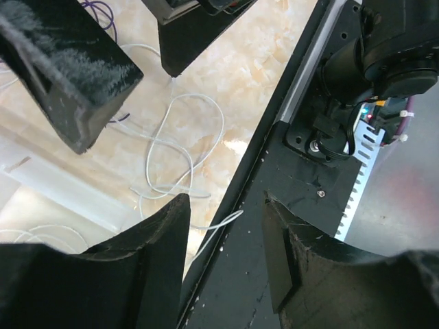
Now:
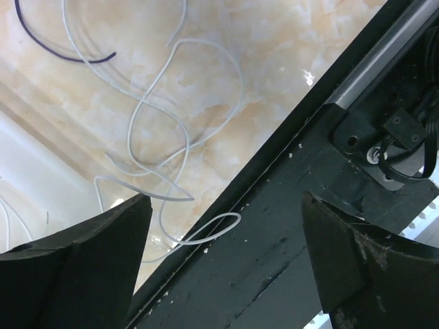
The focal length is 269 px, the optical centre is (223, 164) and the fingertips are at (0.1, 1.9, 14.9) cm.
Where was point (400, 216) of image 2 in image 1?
[345, 184]
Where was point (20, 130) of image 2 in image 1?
[72, 175]
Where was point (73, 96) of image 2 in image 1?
[100, 149]
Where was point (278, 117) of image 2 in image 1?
[248, 136]
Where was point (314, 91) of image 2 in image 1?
[264, 117]
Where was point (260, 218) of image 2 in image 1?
[255, 210]
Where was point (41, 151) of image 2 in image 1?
[90, 186]
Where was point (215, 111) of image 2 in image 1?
[205, 140]
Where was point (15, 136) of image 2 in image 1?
[70, 178]
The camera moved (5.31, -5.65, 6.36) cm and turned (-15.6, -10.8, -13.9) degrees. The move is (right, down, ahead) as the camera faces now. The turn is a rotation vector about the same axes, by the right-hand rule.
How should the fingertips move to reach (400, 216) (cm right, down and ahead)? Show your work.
Same point in image 1: (345, 184)
Lens distortion: small
Corrected for the turn = (345, 184) rotated by (15.6, 10.8, 13.9) degrees = (412, 148)
Disparity in y = 148 - 216 = -68 px
Pixels from centre = 148 - 164 = -16 px
Depth = (focal length * move down - pixels from centre * move ahead) / disparity = (269 * (-5.65) - (-16) * 6.36) / (-68) = (-1519.85 - (-101.76)) / (-68) = -1418.09 / (-68) = 20.9 cm
Right of the camera: about 14.0 cm
Down from the camera: about 4.0 cm
Offset = (right, down, depth) - fingertips = (14.0, 4.0, 20.9) - (0.1, 1.9, 14.9) = (13.9, 2.1, 6.0) cm
Would closing now pinch that exact spot? no
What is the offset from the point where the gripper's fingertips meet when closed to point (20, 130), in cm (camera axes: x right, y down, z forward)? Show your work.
Same point in image 1: (72, 175)
Lens distortion: small
Corrected for the turn = (72, 175) rotated by (15.6, 10.8, 13.9) degrees = (138, 74)
Disparity in x = 138 - 20 = 118 px
Pixels from centre = 138 - 223 = -85 px
Depth = (focal length * move right - pixels from centre * move ahead) / disparity = (269 * 5.31 - (-85) * 6.36) / 118 = (1428.39 - (-540.6)) / 118 = 1968.99 / 118 = 16.7 cm
Right of the camera = (x - centre x) * depth / focal length = (20 - 223) * 16.7 / 269 = -12.6 cm
Down from the camera = (y - centre y) * depth / focal length = (130 - 164) * 16.7 / 269 = -2.1 cm
Offset = (right, down, depth) - fingertips = (-12.6, -2.1, 16.7) - (0.1, 1.9, 14.9) = (-12.7, -4.0, 1.8) cm
Would closing now pinch that exact spot? no
